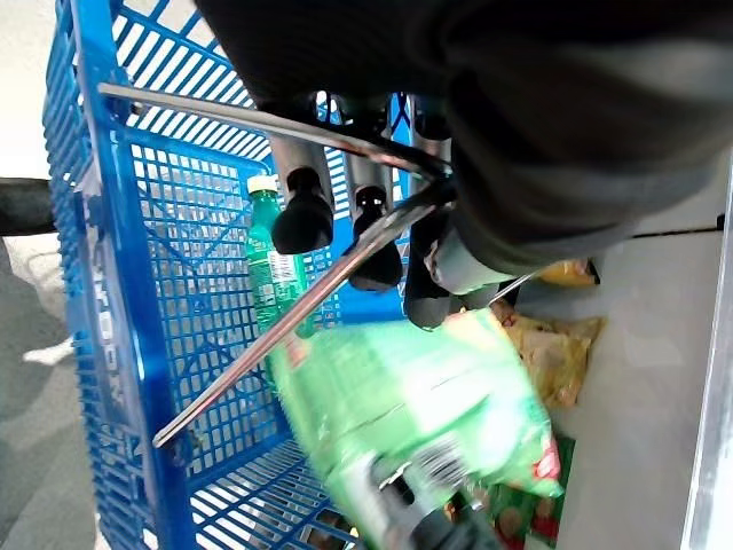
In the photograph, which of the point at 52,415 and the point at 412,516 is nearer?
the point at 412,516

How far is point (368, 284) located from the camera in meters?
0.13

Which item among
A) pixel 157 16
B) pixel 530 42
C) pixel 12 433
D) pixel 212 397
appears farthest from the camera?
pixel 12 433

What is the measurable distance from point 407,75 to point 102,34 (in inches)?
8.65

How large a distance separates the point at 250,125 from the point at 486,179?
0.239ft

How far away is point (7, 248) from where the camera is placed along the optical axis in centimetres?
62.4

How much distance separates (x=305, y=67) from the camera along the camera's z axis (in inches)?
2.81

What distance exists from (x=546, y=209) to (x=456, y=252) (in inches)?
1.33

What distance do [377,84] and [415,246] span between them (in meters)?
0.06

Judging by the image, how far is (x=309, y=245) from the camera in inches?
4.87

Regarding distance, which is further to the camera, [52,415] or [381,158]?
[52,415]

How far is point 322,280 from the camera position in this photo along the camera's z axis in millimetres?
107

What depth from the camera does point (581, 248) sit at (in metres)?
0.07

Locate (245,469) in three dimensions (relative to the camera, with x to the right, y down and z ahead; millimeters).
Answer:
(-135, 182, 376)

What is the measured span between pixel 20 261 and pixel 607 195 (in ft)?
2.90

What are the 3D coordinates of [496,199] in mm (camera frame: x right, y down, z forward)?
(22, -17, 64)

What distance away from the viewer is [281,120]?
0.10 meters

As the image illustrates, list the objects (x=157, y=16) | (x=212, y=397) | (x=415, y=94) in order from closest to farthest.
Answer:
1. (x=415, y=94)
2. (x=212, y=397)
3. (x=157, y=16)

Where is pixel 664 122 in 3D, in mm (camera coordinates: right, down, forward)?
(35, -21, 44)

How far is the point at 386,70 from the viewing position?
67 millimetres

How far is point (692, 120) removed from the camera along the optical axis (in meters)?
0.04

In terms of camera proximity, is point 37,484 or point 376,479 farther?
point 37,484

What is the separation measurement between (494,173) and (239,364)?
4.44 inches
